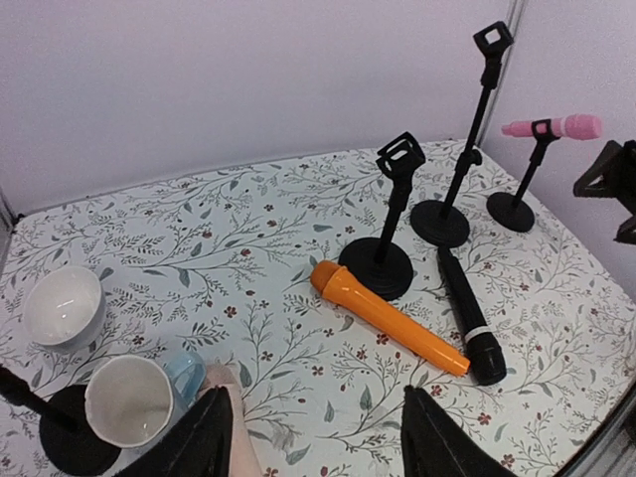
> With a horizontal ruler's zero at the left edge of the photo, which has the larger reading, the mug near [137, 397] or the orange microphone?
the orange microphone
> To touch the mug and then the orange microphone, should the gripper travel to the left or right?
right
